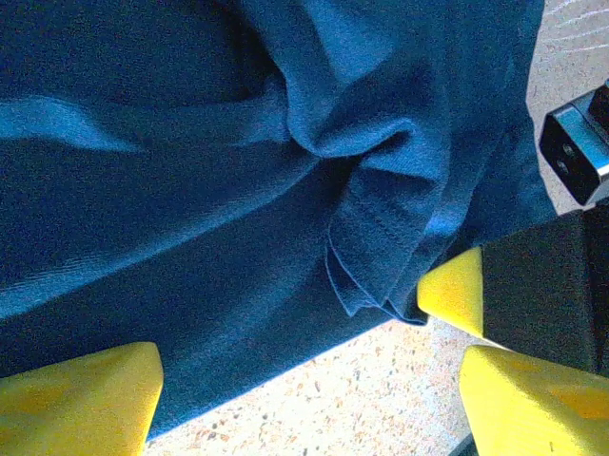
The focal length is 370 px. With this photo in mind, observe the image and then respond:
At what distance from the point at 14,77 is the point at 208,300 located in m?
0.074

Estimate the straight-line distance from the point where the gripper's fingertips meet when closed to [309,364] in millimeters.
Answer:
70

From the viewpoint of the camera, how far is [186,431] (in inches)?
4.90

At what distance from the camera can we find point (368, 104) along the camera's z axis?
0.378ft

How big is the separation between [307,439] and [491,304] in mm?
98

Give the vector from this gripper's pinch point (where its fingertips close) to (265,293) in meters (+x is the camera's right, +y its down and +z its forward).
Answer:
(-0.015, -0.011, 0.037)

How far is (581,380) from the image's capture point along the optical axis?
0.070 meters

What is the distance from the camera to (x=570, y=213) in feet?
0.433

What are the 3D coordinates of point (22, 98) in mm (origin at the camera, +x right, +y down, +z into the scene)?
(-61, -28, 79)

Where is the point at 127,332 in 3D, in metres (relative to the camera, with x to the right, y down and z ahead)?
(-0.049, 0.029, 0.102)

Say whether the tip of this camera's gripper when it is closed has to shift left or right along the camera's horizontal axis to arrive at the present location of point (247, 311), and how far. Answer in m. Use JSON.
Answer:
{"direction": "left", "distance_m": 0.020}

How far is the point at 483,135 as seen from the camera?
19.2cm

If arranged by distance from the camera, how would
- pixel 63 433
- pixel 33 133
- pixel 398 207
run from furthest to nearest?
1. pixel 398 207
2. pixel 33 133
3. pixel 63 433

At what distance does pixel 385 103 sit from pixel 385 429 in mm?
175

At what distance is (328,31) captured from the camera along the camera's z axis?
10.9 centimetres

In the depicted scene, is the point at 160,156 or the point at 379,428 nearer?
the point at 160,156

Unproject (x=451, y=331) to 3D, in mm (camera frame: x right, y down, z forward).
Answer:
(94, 66, 236)

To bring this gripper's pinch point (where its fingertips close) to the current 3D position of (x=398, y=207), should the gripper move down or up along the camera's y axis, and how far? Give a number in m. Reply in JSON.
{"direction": "up", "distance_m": 0.041}

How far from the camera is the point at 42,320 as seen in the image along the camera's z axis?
0.293ft

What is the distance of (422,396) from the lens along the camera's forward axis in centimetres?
22.3

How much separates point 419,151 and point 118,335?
10.1cm

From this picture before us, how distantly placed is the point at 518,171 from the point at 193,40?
0.735 ft

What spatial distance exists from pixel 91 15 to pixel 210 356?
0.326ft

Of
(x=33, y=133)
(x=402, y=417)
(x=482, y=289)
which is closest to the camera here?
(x=33, y=133)

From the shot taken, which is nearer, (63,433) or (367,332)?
(63,433)

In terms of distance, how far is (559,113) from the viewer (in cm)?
17.1

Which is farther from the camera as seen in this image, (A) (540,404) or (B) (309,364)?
(B) (309,364)
